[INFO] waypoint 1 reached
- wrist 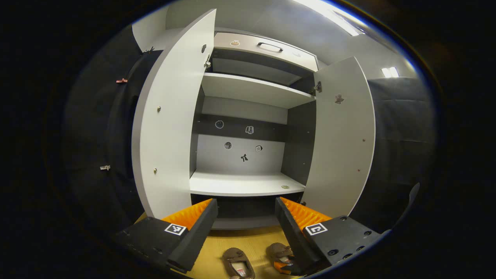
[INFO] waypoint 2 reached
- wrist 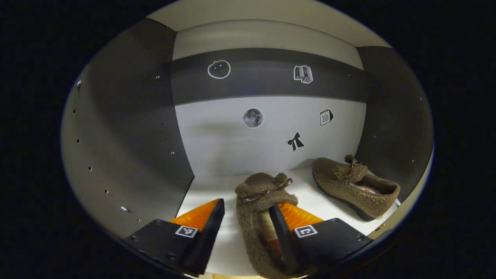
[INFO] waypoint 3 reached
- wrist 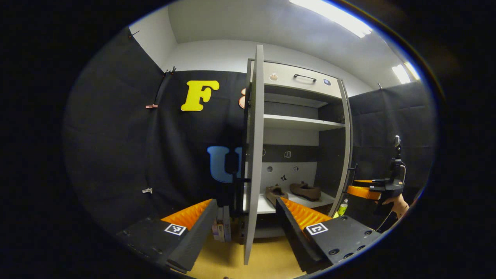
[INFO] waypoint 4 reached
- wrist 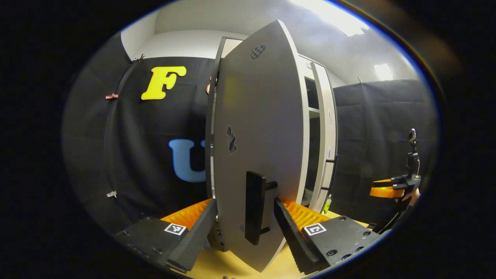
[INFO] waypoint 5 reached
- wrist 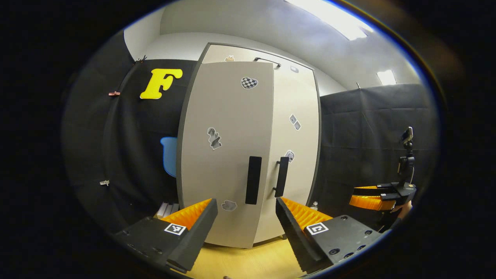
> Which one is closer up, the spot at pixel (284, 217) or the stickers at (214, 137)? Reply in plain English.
The spot at pixel (284, 217), by the look of it.
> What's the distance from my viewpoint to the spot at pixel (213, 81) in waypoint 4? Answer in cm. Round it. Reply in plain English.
About 33 centimeters.
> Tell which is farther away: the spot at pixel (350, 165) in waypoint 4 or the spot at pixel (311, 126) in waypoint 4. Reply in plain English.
The spot at pixel (350, 165) in waypoint 4, it's more distant.
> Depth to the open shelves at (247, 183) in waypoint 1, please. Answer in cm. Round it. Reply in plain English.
It's 48 centimeters away.
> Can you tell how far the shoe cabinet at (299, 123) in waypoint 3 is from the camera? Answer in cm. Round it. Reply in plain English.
Roughly 56 centimeters.
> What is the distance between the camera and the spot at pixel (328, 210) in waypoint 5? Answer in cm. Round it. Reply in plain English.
Around 97 centimeters.
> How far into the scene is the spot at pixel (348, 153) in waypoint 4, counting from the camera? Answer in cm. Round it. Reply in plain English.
I'd estimate 102 centimeters.
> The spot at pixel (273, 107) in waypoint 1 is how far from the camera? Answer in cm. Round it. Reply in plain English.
Looks like 68 centimeters.
